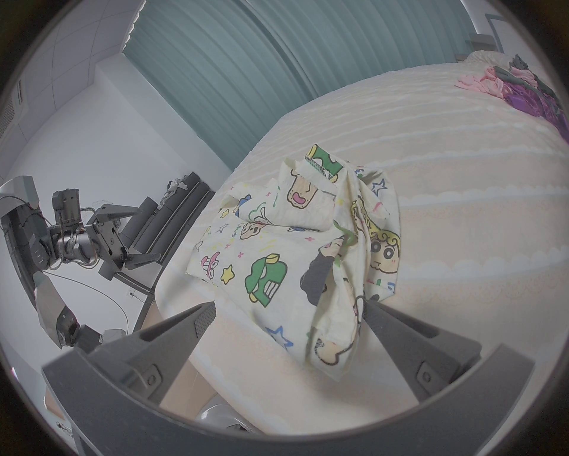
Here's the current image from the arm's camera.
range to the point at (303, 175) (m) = 0.147
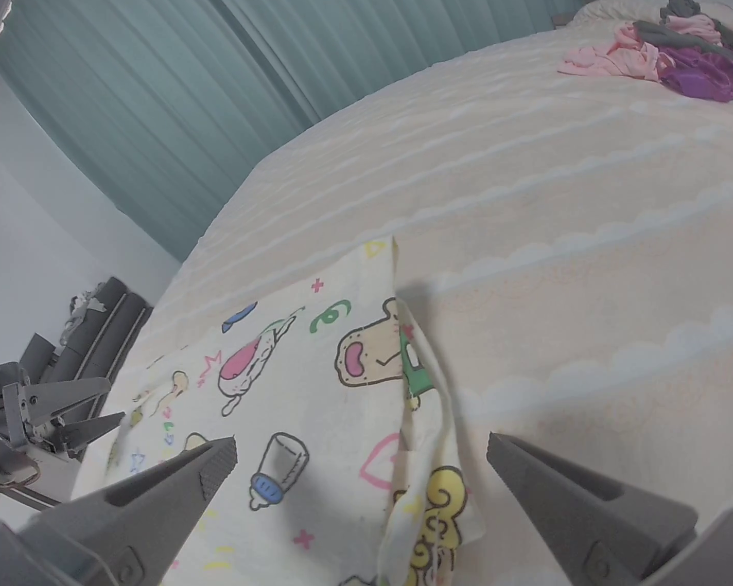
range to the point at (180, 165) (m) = 1.433
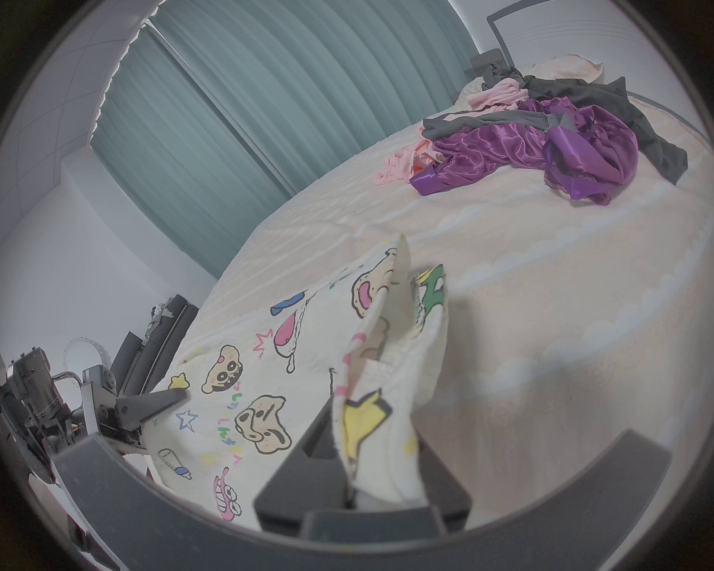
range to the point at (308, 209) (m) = 0.617
